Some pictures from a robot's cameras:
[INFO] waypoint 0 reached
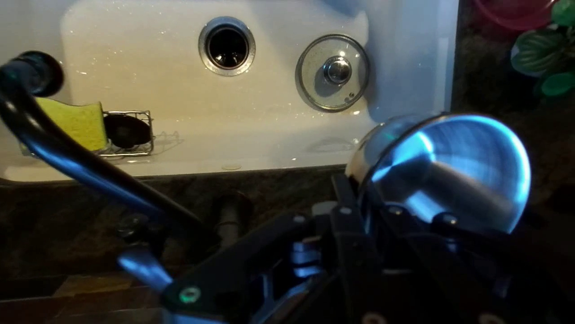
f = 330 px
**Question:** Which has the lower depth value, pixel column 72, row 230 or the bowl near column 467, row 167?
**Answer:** bowl near column 467, row 167

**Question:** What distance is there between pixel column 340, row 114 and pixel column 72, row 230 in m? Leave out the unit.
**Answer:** 0.530

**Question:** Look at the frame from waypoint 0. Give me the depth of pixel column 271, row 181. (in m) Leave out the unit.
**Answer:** 0.508

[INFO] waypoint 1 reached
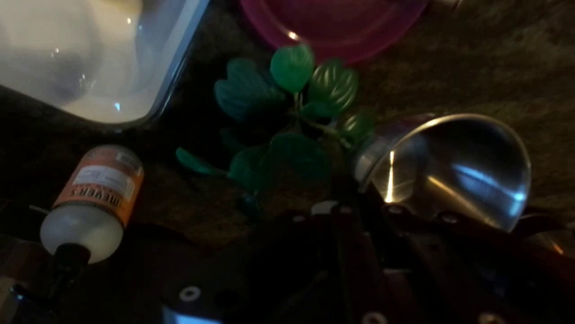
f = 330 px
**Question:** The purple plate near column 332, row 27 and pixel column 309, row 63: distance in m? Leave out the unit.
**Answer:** 0.105

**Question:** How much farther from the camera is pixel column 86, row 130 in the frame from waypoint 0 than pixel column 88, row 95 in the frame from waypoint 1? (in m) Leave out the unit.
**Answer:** 0.116

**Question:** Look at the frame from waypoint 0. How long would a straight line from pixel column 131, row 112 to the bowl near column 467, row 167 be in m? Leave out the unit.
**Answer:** 0.497

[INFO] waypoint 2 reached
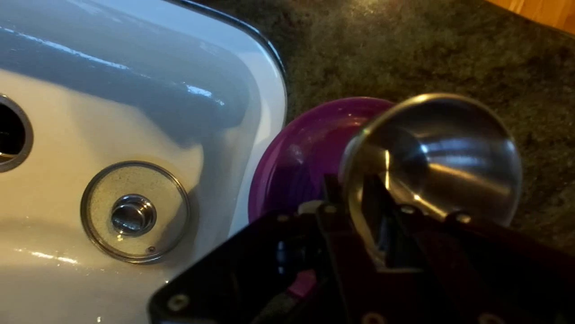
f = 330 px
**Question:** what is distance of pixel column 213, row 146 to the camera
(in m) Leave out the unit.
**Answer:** 0.493

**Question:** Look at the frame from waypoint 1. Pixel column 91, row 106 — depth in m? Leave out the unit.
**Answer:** 0.383

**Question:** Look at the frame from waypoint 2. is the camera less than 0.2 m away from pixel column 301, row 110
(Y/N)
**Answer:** N

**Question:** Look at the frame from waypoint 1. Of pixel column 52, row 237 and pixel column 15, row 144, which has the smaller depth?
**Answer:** pixel column 52, row 237

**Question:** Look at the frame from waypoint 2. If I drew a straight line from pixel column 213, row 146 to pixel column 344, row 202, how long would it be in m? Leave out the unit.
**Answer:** 0.382

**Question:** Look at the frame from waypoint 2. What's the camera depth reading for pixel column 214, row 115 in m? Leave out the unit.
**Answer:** 0.478

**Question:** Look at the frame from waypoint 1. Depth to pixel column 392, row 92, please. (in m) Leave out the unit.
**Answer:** 0.393

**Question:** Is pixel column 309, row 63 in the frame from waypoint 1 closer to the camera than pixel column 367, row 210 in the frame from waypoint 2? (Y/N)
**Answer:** N

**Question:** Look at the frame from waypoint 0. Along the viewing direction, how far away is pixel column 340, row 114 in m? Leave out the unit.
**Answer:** 0.719

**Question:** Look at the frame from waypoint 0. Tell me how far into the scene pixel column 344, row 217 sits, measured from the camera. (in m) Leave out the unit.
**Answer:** 0.123

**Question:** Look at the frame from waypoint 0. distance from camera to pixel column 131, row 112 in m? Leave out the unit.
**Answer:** 0.529

